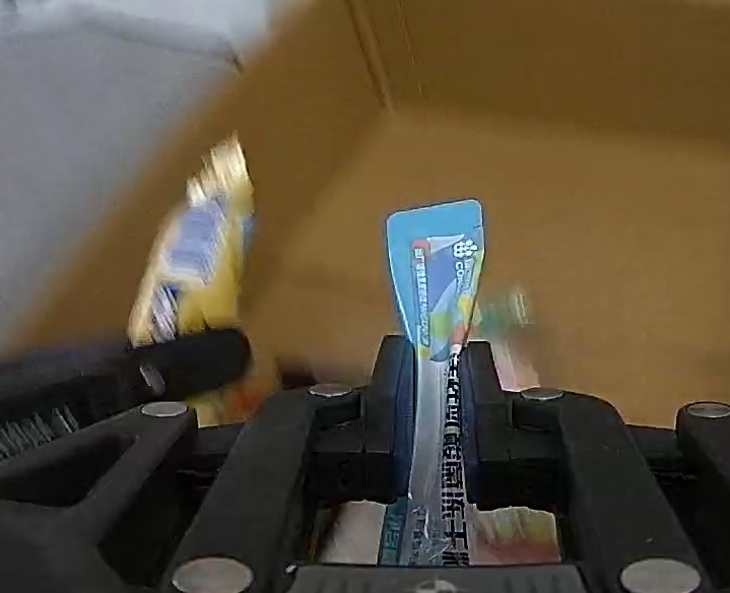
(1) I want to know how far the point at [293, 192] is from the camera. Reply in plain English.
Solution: The point at [293, 192] is at a depth of 40.5 centimeters.
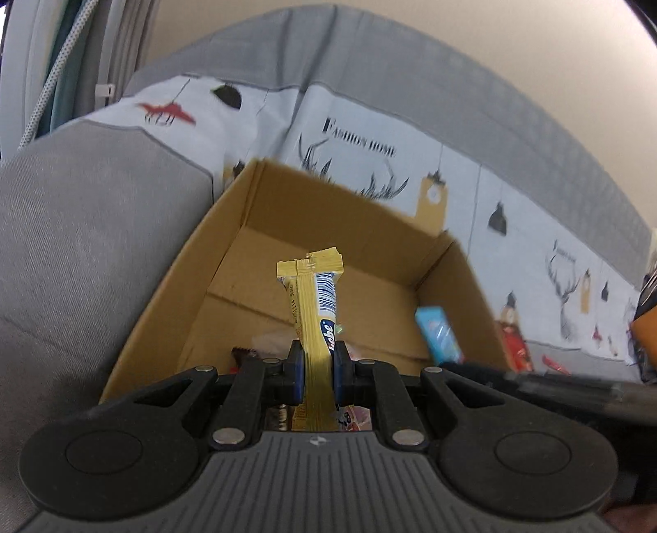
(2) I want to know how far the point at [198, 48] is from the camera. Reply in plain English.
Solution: The point at [198, 48] is at a depth of 43.8 centimeters.
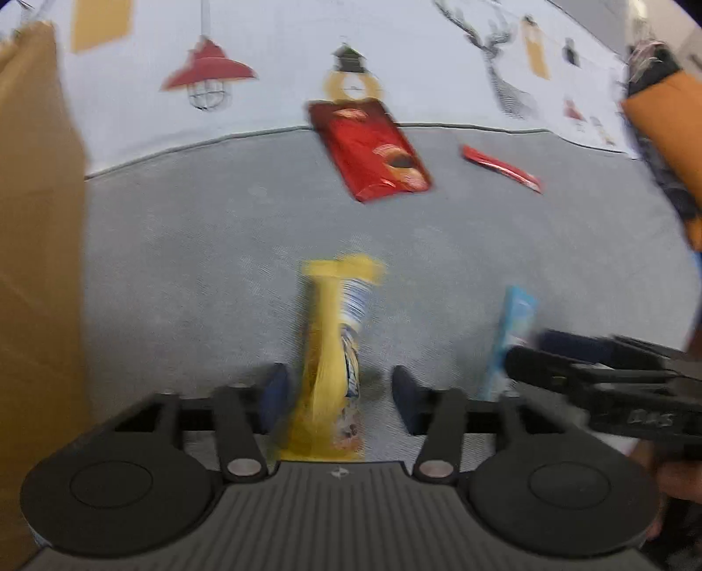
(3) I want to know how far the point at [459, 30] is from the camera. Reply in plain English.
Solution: The point at [459, 30] is at a depth of 30.2 centimeters.
